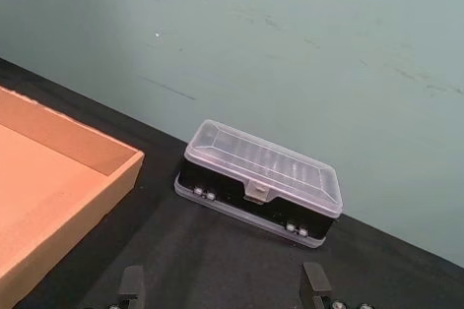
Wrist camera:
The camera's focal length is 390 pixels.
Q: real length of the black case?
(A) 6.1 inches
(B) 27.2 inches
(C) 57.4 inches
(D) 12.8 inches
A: (A) 6.1 inches
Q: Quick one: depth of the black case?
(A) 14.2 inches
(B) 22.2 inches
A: (A) 14.2 inches
